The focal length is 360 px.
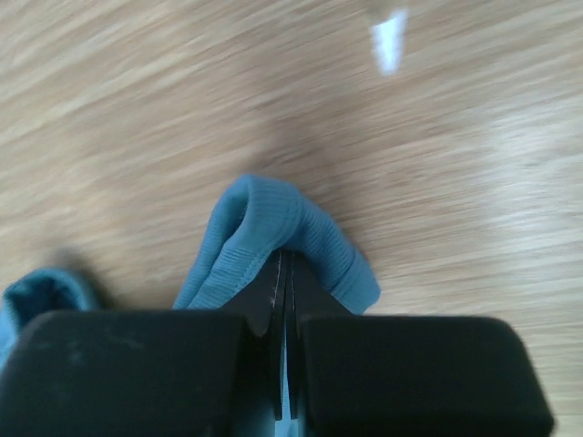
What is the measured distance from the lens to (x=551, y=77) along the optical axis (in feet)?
0.36

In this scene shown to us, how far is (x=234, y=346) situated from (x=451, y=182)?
114 millimetres

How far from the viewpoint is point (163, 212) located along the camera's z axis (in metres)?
0.17

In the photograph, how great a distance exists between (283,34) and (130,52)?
65mm

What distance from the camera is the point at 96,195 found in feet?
0.57

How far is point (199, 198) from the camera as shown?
158 millimetres

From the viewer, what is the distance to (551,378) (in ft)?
0.47

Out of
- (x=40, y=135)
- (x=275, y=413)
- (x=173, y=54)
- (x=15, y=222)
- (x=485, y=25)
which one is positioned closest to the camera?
(x=275, y=413)

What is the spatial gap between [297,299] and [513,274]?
0.298 feet

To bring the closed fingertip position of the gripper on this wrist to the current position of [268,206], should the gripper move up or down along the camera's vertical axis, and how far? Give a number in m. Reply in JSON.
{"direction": "up", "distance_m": 0.022}

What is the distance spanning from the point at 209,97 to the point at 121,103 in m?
0.04

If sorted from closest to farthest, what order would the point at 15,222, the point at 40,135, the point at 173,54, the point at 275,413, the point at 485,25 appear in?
the point at 275,413 < the point at 485,25 < the point at 173,54 < the point at 40,135 < the point at 15,222

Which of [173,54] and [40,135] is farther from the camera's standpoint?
[40,135]

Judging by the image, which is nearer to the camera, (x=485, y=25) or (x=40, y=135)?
(x=485, y=25)

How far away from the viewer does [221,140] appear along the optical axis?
146mm

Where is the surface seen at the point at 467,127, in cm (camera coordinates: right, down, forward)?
(6.0, -3.1, 12.1)

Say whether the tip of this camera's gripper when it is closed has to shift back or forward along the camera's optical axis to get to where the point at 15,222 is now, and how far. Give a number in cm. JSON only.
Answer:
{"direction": "forward", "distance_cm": 4.5}

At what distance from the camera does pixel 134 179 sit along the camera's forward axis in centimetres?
16.4

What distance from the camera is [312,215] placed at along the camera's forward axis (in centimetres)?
13.4

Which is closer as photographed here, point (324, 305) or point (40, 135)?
point (324, 305)

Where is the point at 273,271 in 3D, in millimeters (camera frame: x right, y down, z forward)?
(-6, 17, 117)

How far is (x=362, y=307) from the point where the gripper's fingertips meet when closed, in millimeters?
36

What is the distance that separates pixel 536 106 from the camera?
114 millimetres

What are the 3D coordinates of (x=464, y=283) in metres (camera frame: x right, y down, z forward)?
(0.067, 0.026, 0.139)

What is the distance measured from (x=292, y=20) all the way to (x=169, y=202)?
9.2 centimetres

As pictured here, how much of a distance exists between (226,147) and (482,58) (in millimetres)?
97

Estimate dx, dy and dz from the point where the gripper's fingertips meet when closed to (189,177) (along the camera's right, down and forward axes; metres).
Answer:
(-0.042, -0.036, 0.006)
